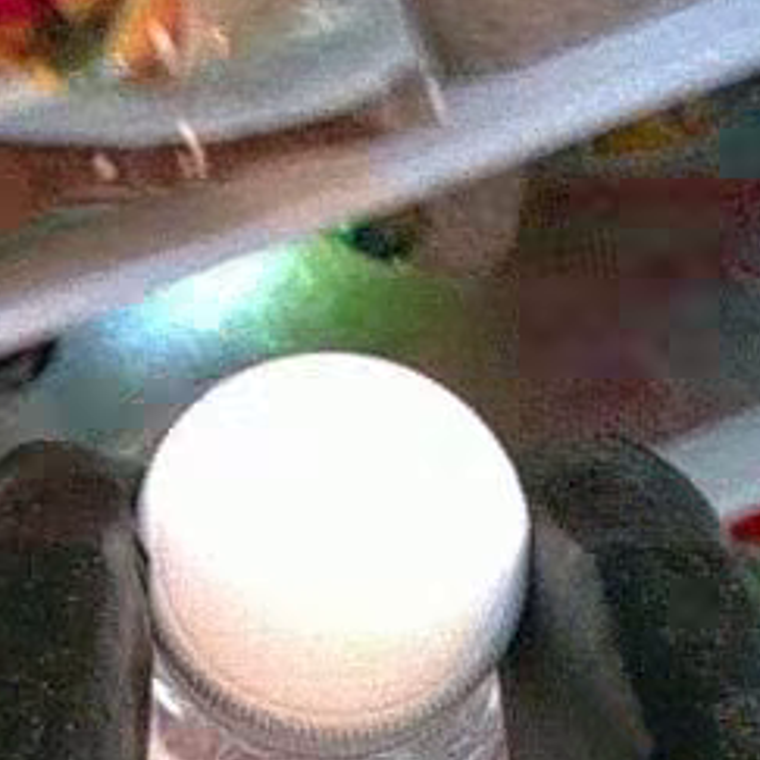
Measure the width of the white cap at (x=333, y=508) from the image.
[A] 1.3 cm
[B] 2.6 cm
Answer:
B
Looking at this photo, what's the depth of the white cap at (x=333, y=508)?
[A] 15.1 cm
[B] 8.7 cm
[C] 5.0 cm
Answer:
B
